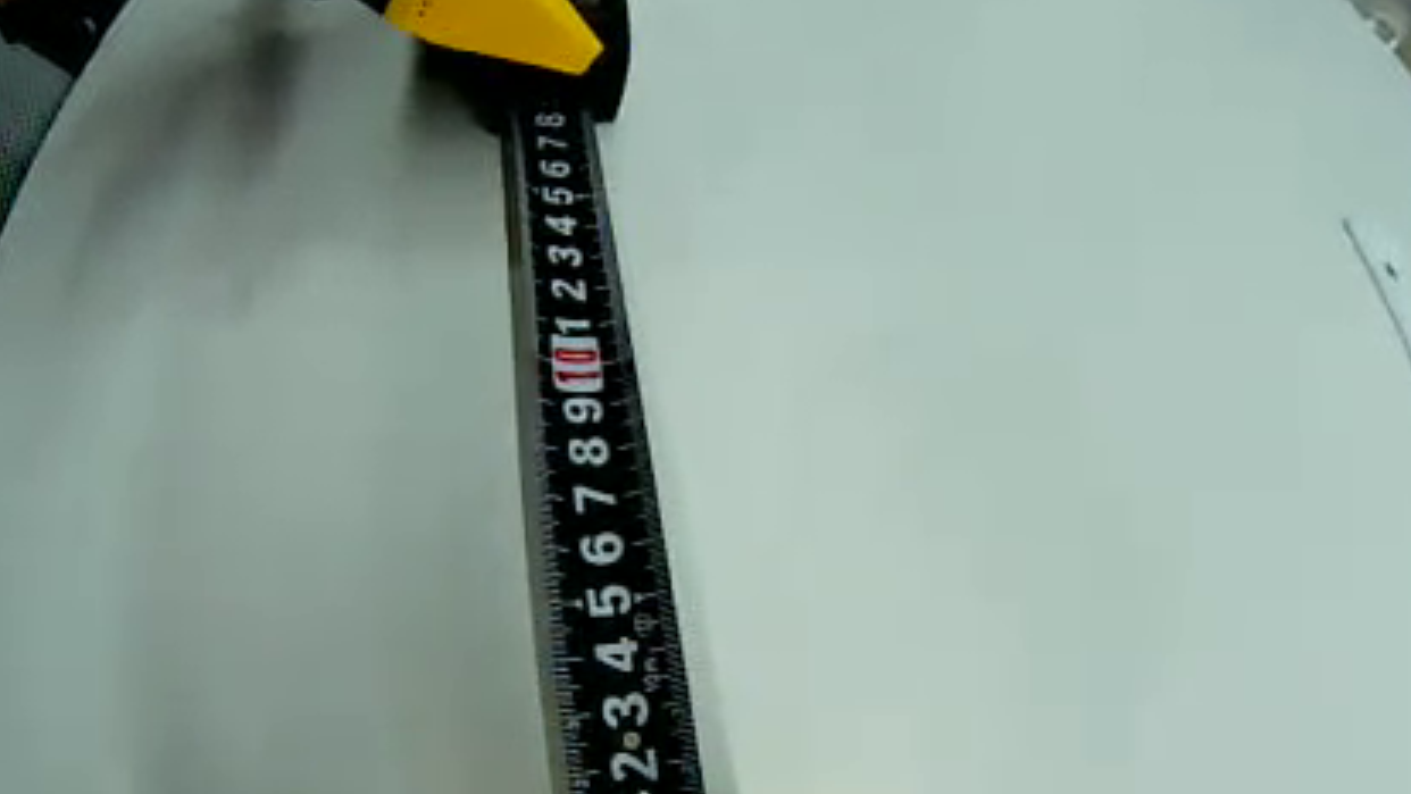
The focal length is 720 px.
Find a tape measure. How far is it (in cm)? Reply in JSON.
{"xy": [611, 635], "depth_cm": 12.1}
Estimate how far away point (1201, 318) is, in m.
0.173
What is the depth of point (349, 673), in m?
0.136
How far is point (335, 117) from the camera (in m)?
0.188
